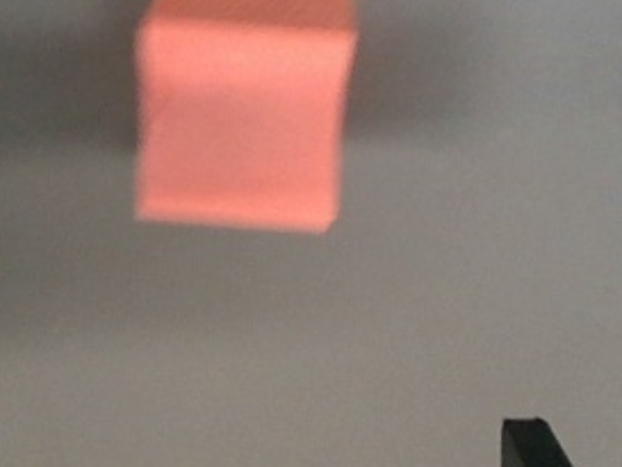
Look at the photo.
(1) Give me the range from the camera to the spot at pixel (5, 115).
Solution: 33 cm, roughly.
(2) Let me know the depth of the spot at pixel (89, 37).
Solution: Somewhere near 31 cm.
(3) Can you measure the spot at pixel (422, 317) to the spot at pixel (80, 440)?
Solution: Estimated: 17 cm.
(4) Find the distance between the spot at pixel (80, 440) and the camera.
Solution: Estimated at 42 cm.
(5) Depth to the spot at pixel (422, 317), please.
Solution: It's about 37 cm away.
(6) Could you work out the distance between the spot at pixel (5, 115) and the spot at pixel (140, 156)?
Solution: ~5 cm
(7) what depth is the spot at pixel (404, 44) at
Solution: That's 31 cm.
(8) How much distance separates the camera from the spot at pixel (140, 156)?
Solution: The depth is 34 cm.
